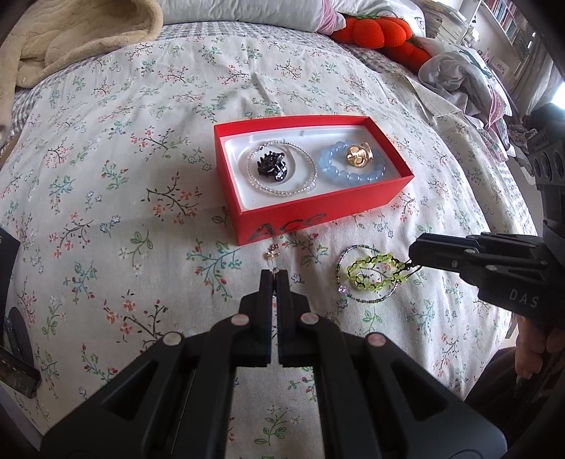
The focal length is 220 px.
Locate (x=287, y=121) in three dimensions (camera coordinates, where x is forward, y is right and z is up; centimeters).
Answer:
(19.3, 1.4, 9.6)

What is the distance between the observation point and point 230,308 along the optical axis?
6.21 inches

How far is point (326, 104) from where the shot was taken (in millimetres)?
303

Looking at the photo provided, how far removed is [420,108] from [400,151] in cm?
28.0

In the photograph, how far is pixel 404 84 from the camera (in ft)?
1.40

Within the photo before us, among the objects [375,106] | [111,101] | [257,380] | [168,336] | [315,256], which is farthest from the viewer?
[375,106]

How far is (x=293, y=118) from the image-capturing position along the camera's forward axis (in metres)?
0.19

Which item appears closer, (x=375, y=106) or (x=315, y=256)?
(x=315, y=256)

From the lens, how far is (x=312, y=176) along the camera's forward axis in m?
0.19

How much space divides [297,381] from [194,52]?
50.9 cm

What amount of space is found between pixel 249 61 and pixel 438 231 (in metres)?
0.43

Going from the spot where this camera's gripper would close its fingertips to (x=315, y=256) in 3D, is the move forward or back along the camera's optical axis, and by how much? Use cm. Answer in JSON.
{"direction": "forward", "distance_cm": 5.8}

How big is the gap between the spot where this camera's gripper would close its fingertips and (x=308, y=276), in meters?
0.06

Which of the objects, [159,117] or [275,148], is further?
[159,117]

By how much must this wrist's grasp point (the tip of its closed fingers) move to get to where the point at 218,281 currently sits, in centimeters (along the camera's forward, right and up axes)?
(3.7, -4.4, -1.3)

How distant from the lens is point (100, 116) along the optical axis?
0.22 m

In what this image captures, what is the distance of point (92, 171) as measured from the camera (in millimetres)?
180

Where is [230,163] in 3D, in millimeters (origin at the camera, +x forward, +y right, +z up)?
(172, -35, 48)

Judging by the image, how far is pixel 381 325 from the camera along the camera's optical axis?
6.38 inches

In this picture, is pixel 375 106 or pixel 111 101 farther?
pixel 375 106

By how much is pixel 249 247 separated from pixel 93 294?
14.9 cm

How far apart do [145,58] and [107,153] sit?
0.837ft

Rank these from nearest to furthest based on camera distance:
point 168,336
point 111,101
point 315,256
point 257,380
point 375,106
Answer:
point 168,336 → point 257,380 → point 315,256 → point 111,101 → point 375,106

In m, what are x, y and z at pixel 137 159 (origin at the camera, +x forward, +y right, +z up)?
(0.199, -0.149, 0.069)

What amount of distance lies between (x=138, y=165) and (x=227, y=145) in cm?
10.7

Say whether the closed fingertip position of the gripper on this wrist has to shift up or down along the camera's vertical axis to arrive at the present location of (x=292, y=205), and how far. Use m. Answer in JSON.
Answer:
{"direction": "up", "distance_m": 0.046}

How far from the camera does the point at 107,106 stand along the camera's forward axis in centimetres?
23.7
